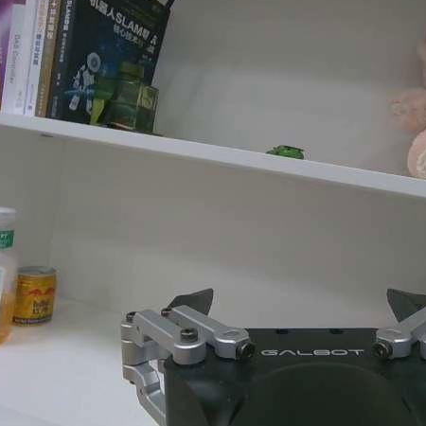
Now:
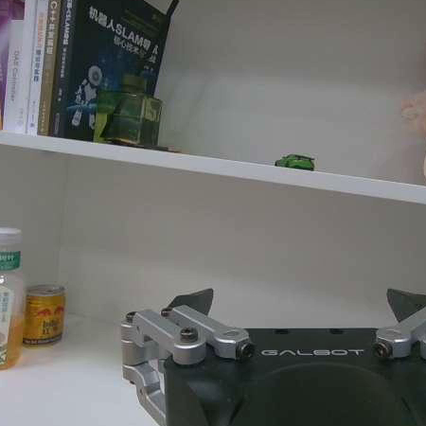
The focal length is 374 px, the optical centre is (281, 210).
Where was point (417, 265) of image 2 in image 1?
[401, 258]
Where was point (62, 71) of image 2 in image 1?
[62, 56]
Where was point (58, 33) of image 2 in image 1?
[58, 19]
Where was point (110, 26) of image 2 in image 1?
[110, 15]
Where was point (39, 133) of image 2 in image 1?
[36, 115]
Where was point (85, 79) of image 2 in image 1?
[84, 65]
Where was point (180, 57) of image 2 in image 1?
[178, 48]
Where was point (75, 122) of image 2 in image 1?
[72, 106]
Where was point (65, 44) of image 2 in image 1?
[65, 30]
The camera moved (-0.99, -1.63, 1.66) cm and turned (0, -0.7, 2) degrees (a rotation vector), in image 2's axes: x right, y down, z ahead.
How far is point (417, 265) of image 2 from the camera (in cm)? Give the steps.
Match in image 1: (401, 258)
Lens distortion: small
With the camera's turn undone = (401, 258) rotated by (0, 0.7, -2) degrees = (408, 254)
Shift in y = 254 − 265 = -11 px
Pixels from centre = 254 − 210 = 44 px
Depth = (focal length × move down − pixels from centre × move ahead) ÷ shift = (374 × (-1.63) − 44 × 1.66) ÷ (-11) = (-609.62 − 73.04) ÷ (-11) = -682.66 ÷ (-11) = 62.1 cm
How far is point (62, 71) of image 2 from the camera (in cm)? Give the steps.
Match in image 1: (62, 56)
Lens distortion: small
With the camera's turn undone = (62, 56) rotated by (0, 0.7, -2) degrees = (63, 65)
Shift in y = 65 − 71 = -6 px, too small to triangulate
Depth by eye ≈ 53.1 cm
